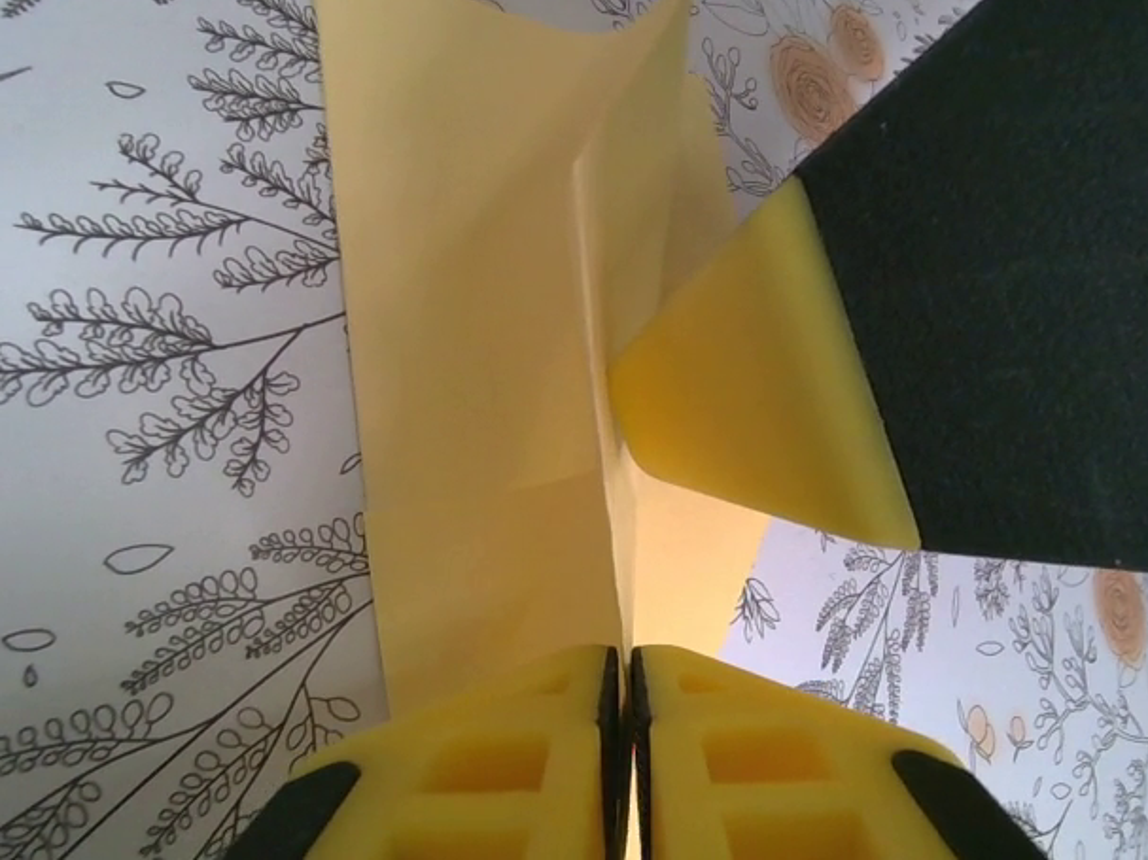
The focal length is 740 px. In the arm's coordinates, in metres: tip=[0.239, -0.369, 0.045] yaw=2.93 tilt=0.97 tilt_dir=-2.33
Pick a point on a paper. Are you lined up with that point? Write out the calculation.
Paper: pixel (473, 369)
Spot straight below the gripper: (514, 674)
Offset right in the picture ≈ -0.011 m
Offset up in the picture ≈ 0.048 m
Picture right, in the arm's axes = (cos(yaw), sin(yaw)) = (cos(2.93), sin(2.93)) = (-0.978, 0.210)
Picture up, in the arm's axes = (-sin(yaw), cos(yaw)) = (-0.210, -0.978)
Move = offset right × picture right + offset up × picture up = -0.011 × (-0.978, 0.210) + 0.048 × (-0.210, -0.978) = (0.001, -0.049) m
Goal = tip + move = (0.239, -0.369) + (0.001, -0.049) = (0.240, -0.418) m
Distance to move = √(0.001² + (-0.049)²) = 0.049 m
Lined up (within 0.02 m)? 0.049 ≥ 0.02, so no
